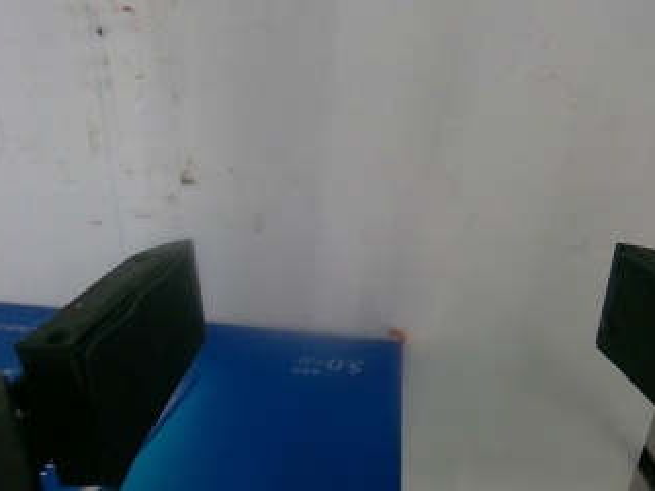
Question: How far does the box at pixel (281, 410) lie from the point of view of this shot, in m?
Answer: Maybe 0.186 meters.

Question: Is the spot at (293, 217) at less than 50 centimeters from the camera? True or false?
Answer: True

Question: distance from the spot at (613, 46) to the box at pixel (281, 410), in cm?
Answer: I'd say 20.7 centimeters.

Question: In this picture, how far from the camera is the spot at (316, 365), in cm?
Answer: Roughly 21.4 centimeters from the viewpoint.

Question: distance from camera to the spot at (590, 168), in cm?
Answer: The camera is 19.6 centimeters from the spot at (590, 168).

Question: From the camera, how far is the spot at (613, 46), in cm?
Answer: Its depth is about 17.8 centimeters.

